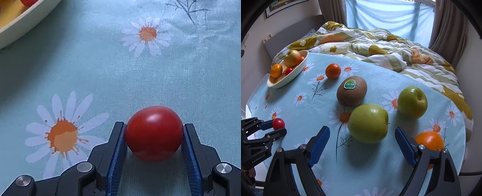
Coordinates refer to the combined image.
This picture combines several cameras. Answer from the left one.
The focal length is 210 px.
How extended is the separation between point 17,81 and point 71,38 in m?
0.059

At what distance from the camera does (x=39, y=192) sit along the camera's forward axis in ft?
0.243

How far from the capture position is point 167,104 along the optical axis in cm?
13.6

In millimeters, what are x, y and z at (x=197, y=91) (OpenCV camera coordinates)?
(52, -4, 136)

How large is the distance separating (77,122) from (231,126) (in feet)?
0.339

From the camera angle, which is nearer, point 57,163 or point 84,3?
point 57,163

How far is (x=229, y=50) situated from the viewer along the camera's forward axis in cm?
14.5

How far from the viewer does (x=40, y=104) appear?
149mm

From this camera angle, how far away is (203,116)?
0.129 m

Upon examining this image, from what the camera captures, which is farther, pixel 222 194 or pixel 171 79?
pixel 171 79

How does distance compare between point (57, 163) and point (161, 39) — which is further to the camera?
point (161, 39)

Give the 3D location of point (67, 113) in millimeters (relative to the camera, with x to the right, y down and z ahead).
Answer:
(-38, 11, 144)

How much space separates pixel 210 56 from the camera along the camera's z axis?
5.72 inches

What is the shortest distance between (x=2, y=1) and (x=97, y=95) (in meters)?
0.178

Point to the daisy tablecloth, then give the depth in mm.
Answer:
(156, 59), 150 mm

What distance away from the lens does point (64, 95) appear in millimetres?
149

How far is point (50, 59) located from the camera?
16.4cm

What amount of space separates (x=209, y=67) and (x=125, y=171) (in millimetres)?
94
